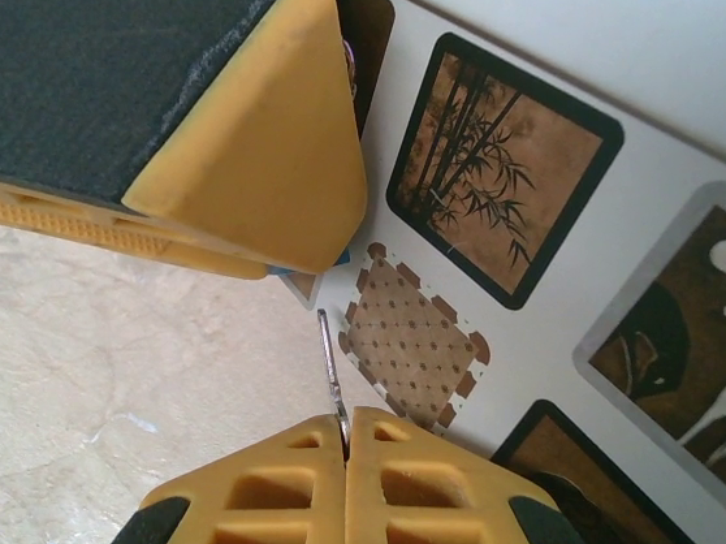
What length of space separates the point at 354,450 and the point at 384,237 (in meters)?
0.036

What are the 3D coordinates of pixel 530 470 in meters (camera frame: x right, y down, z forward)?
(0.025, 0.030, 0.079)

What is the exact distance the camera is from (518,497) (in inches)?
2.59

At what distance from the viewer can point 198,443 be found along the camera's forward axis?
0.186m

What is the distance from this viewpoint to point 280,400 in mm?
191

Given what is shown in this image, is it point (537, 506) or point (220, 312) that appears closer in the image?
point (537, 506)

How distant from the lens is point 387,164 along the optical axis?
0.086 metres

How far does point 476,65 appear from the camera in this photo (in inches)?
2.67

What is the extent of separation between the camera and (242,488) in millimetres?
72

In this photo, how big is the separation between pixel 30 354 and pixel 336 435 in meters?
0.192

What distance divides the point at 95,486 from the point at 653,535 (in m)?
0.181

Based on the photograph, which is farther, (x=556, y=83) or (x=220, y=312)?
(x=220, y=312)

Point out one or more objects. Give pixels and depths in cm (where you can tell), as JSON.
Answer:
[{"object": "thin key", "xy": [328, 361]}, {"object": "white box", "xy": [524, 335], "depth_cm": 7.3}, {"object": "blue padlock", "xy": [344, 258]}]

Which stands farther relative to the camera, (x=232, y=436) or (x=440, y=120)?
(x=232, y=436)

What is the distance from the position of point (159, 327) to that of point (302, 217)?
16.6 centimetres

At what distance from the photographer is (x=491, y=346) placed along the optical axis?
0.079 meters

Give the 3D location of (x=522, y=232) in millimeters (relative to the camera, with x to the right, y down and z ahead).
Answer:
(21, -5, 69)

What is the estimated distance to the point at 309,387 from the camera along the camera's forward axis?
192 mm
